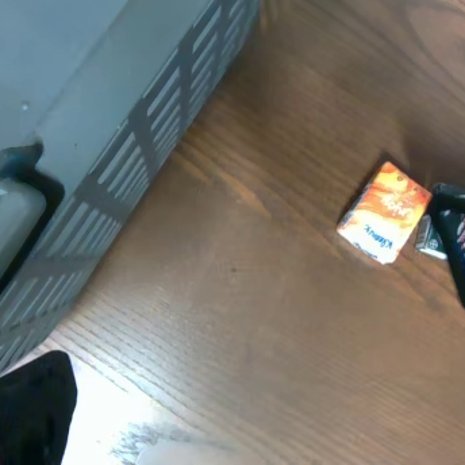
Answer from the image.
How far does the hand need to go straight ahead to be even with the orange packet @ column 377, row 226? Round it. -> I'd say 26 centimetres.
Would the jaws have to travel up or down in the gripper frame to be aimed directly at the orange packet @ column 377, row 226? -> Go down.
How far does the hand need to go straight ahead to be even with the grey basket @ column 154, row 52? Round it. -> I'd say 12 centimetres.
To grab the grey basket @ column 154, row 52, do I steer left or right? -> Looks like left.
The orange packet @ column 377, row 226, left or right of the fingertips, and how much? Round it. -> From here, 8 centimetres to the right.
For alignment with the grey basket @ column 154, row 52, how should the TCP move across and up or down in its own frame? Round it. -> It's 5 centimetres to the left and 6 centimetres up.
